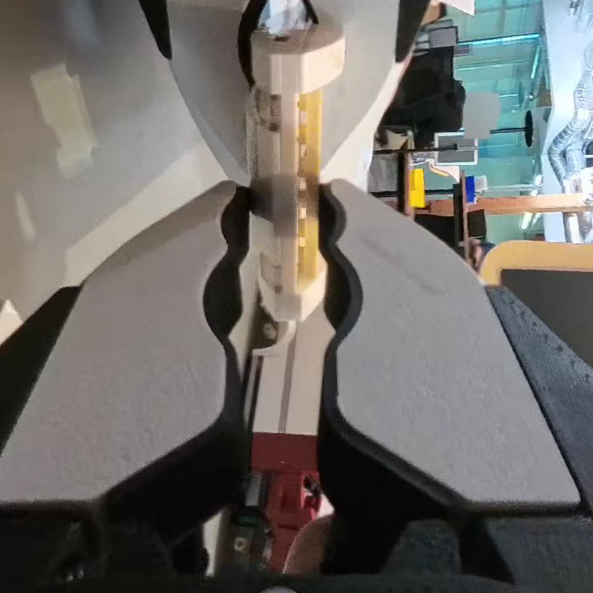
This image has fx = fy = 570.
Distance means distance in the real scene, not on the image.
Operator: how far apart point x=310, y=105 and point x=358, y=32
Robot: 4.2 cm.
Operator: In terms of distance from the camera, by what margin does point x=275, y=524 exceed point x=151, y=407?
Robot: 20.7 cm.
Operator: the depth at point x=63, y=525?
Robot: 6.5 cm.
